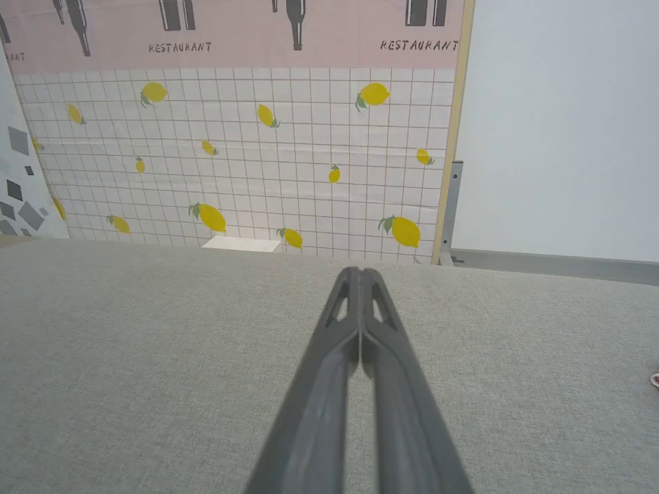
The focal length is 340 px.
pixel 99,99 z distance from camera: 88.7 cm
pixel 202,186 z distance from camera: 93.6 cm
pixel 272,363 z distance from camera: 27.7 cm
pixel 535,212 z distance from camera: 92.1 cm
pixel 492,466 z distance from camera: 19.7 cm
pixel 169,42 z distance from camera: 78.6 cm
